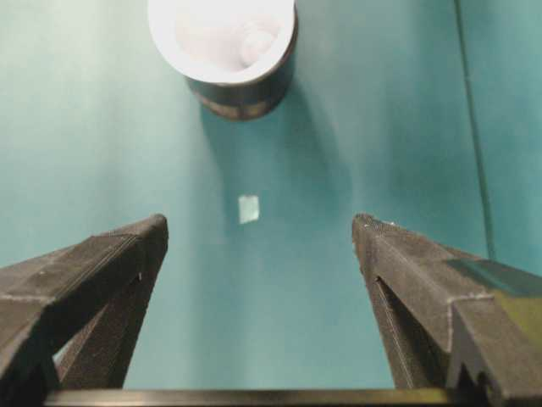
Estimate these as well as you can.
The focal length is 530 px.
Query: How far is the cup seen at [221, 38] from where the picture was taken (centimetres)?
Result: 33.0
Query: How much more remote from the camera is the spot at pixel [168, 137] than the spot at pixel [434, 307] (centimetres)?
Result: 27.5
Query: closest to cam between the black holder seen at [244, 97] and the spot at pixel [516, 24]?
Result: black holder seen at [244, 97]
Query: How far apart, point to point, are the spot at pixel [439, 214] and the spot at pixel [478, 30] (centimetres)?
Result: 13.6
